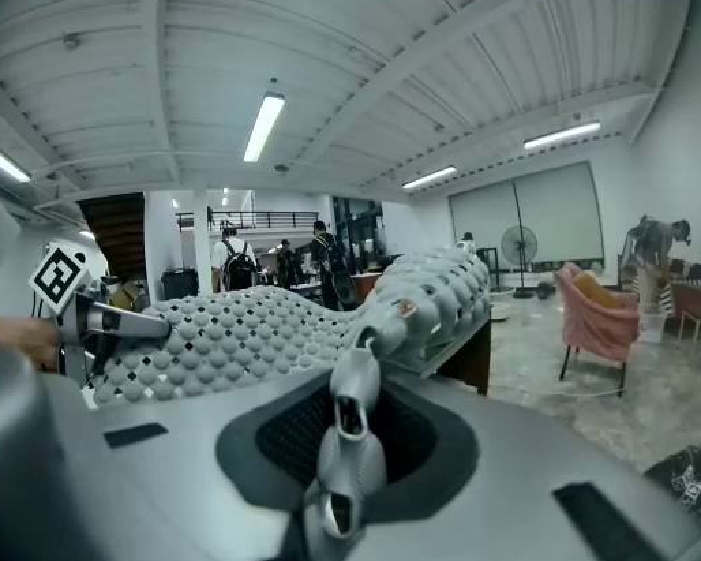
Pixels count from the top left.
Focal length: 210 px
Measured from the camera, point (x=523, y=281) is 3.75 m away.
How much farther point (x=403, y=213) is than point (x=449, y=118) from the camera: 3.28 m.
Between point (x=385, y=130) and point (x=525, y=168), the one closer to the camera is point (x=385, y=130).
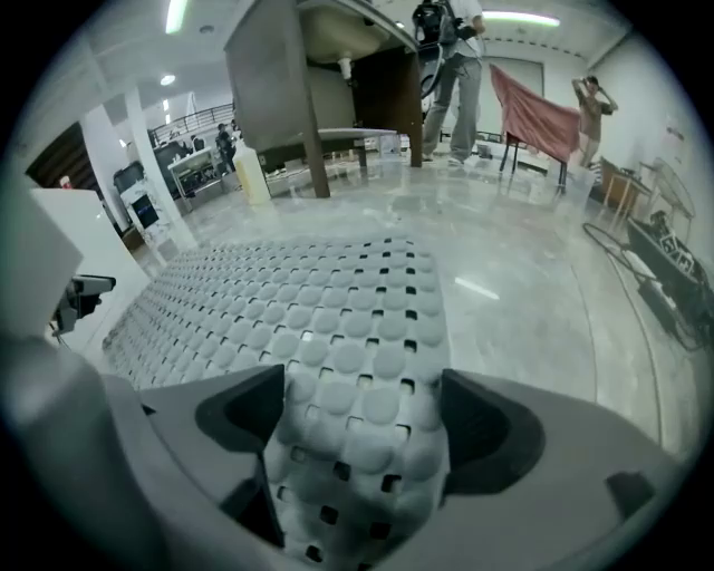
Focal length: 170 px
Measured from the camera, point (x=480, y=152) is 2.59 m away.
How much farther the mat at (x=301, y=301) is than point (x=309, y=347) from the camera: 0.04 m.
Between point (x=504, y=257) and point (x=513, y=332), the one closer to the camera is point (x=513, y=332).
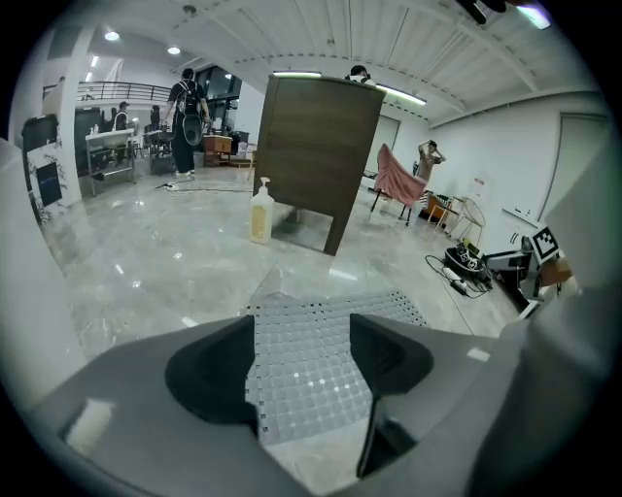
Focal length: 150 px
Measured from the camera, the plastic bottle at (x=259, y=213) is 0.61 m away.
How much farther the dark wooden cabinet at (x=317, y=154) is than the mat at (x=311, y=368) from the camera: 0.23 m.
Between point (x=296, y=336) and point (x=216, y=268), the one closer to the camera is point (x=296, y=336).
